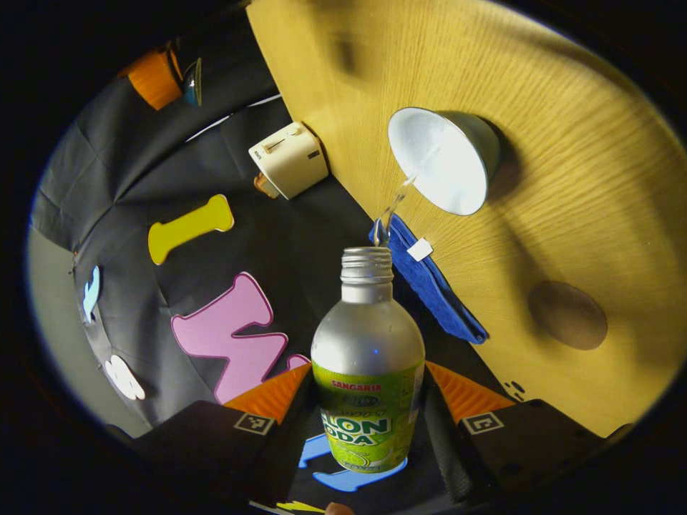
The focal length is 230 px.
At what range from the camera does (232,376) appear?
0.353 meters

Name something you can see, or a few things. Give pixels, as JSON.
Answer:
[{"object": "silver water bottle", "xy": [367, 336]}, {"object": "white teacup", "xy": [444, 161]}, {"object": "round brown coaster", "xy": [567, 315]}, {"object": "wooden table", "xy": [591, 179]}]

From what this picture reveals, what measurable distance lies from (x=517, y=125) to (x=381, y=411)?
0.201m

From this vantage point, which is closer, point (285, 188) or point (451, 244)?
point (451, 244)

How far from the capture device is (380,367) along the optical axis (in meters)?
0.090

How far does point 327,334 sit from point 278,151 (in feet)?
1.505

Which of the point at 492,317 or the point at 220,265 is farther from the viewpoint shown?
the point at 220,265

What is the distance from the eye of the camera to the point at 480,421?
0.055 m

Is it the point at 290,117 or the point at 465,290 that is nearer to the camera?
the point at 465,290

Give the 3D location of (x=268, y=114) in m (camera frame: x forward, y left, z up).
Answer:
(0.464, 0.207, 0.421)

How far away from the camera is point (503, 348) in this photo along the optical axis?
284 mm

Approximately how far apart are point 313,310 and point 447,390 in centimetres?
35.0

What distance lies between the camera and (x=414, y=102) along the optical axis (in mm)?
158

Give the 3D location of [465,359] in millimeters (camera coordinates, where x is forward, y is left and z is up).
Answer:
(380, -246, -241)

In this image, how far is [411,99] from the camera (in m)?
0.158

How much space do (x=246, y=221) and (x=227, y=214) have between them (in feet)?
0.209

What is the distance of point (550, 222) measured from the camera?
11.1cm

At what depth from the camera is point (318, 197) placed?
0.532 meters
